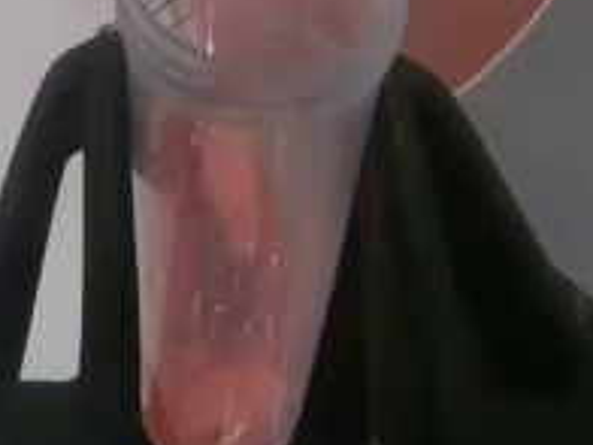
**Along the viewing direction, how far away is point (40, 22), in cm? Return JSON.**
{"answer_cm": 27.2}

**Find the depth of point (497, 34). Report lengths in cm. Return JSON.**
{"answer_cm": 29.2}

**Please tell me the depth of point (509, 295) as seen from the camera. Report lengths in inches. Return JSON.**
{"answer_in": 3.6}

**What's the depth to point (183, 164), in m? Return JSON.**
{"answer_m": 0.119}

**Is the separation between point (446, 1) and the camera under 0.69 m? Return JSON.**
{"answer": true}

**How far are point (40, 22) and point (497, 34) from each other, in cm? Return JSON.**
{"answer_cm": 13.3}

